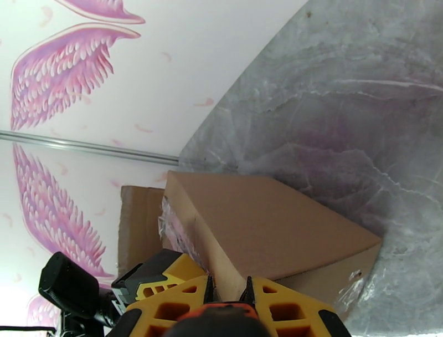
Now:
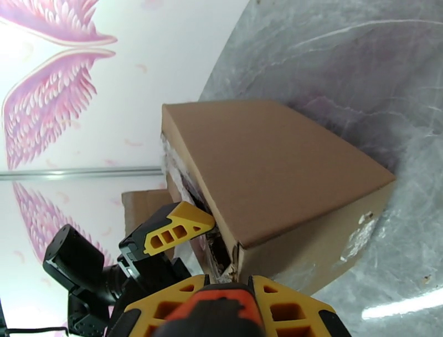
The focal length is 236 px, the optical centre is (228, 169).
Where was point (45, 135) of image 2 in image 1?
[53, 104]
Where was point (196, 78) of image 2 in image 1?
[223, 78]
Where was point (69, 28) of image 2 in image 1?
[94, 0]
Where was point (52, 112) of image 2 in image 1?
[64, 83]
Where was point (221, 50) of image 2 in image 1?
[256, 56]
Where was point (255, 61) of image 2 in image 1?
[292, 81]
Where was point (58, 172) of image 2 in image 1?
[61, 141]
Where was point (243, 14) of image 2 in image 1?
[288, 23]
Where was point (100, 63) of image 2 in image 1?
[122, 42]
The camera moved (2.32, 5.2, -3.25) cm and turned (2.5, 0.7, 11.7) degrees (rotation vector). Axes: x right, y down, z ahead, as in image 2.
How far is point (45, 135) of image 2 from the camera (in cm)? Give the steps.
In image 1: (53, 104)
Lens distortion: too large to triangulate
Depth by eye ~ 61.3 cm
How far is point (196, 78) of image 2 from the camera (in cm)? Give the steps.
In image 1: (223, 78)
Lens distortion: too large to triangulate
Depth by eye ~ 60.5 cm
